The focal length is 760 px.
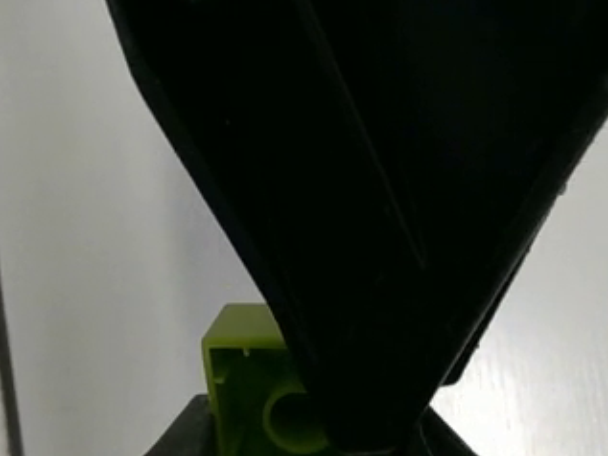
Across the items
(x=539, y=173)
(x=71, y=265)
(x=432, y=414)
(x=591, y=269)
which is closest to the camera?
(x=539, y=173)

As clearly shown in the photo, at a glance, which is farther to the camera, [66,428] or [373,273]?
[66,428]

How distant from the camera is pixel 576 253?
0.328 meters

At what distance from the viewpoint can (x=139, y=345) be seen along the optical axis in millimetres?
345

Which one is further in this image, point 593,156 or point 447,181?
point 593,156

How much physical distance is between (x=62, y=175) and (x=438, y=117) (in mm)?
292

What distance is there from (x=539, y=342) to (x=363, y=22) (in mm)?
266

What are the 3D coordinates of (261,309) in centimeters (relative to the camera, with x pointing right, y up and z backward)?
(-0.8, -1.5, -14.1)

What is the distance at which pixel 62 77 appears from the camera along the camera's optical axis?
358 millimetres

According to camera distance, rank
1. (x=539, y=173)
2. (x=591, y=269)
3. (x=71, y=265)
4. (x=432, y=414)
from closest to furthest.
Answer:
(x=539, y=173)
(x=432, y=414)
(x=591, y=269)
(x=71, y=265)

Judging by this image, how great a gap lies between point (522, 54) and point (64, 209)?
300 mm

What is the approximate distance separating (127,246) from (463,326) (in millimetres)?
267

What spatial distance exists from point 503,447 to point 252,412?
0.739ft

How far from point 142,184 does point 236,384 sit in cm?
23.3

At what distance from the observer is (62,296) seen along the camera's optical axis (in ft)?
1.149

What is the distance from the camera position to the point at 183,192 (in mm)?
347

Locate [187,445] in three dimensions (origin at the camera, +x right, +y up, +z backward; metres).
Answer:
(-0.018, -0.033, -0.111)

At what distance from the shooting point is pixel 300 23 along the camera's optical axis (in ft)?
0.298

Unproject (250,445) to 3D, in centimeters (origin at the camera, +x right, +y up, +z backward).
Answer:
(-1.0, -3.9, -13.2)

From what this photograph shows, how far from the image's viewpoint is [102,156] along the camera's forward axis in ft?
1.158

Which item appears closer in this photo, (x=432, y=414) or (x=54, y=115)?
(x=432, y=414)

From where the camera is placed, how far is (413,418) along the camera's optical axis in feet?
0.367

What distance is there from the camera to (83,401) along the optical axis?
1.133ft
